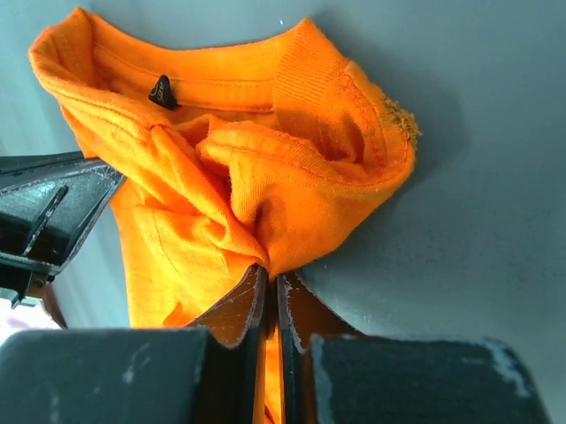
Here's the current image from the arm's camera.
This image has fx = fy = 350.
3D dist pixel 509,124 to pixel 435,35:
3 centimeters
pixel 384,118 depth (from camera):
9 centimeters
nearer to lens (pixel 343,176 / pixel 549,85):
pixel 549,85
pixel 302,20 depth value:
10 centimeters
